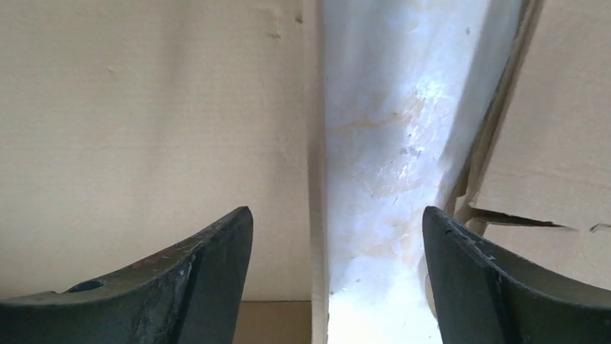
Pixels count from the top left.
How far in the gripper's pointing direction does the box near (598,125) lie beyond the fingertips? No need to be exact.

Approx. 3 centimeters

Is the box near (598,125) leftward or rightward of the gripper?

Right

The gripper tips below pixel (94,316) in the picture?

No

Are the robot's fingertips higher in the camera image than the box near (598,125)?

No

